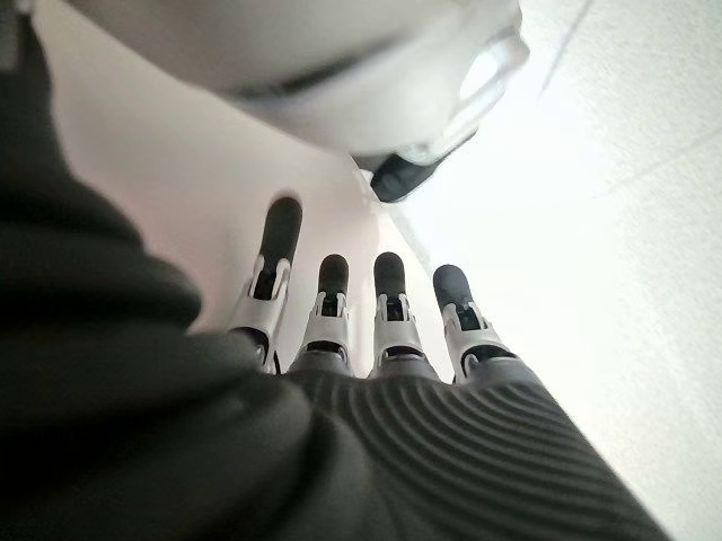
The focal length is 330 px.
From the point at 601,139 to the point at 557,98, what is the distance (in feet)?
0.275

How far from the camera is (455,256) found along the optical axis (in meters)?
0.548

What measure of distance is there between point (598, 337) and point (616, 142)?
0.289 metres

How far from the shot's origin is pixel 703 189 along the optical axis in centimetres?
45.0

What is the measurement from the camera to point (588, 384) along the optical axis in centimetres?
53.8

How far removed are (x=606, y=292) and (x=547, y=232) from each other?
0.416 feet

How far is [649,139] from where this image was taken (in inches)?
17.90

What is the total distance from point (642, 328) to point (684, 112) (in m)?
0.307

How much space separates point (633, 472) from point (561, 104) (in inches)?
23.60

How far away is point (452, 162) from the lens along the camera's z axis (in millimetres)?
519

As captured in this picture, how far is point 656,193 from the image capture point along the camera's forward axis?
46.6 centimetres

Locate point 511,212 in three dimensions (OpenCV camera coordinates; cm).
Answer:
(27.4, -9.1, 51.6)

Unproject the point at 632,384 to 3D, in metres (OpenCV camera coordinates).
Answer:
(0.469, 0.178, 0.521)

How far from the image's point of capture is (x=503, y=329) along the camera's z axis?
0.553 m

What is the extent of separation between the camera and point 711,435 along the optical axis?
500mm

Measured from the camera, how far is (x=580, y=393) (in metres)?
0.545

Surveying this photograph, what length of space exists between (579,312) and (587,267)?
0.072 meters

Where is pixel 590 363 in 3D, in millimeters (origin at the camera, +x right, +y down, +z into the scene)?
(409, 146, 532)
